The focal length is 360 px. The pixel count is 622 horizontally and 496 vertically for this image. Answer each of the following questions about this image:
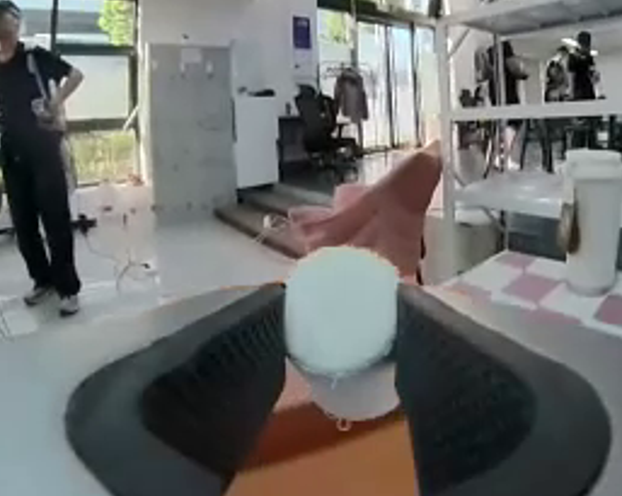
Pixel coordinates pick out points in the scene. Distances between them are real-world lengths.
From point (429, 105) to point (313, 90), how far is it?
3.145 m

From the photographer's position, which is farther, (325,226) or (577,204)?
(325,226)

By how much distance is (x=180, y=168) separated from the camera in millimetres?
3812

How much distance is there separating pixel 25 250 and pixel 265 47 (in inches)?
147.70

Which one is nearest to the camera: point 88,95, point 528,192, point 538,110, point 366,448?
point 366,448

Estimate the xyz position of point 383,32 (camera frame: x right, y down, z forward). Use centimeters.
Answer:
(127.0, -367.1, 548.0)

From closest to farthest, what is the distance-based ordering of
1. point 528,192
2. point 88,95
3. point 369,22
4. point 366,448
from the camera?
point 366,448, point 528,192, point 88,95, point 369,22

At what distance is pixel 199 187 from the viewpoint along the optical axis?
400.0 centimetres

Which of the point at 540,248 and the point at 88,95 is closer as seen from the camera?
the point at 540,248

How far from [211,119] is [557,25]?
344.9 centimetres

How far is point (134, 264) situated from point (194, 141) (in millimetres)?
1610

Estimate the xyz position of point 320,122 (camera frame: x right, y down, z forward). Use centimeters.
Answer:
(11.6, -160.9, 456.0)

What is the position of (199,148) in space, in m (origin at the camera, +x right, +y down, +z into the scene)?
(-1.240, -1.031, 3.862)

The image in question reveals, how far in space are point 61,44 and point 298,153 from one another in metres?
3.260

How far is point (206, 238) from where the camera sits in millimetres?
3446

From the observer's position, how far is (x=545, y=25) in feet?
4.612

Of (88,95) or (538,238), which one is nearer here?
(538,238)

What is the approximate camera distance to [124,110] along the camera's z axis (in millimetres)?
3944

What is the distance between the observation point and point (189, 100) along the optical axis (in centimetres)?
362.5

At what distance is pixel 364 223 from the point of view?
1657mm

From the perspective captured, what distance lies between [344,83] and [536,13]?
4227 millimetres

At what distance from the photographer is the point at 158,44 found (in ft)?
10.630

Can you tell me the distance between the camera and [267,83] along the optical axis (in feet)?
14.863
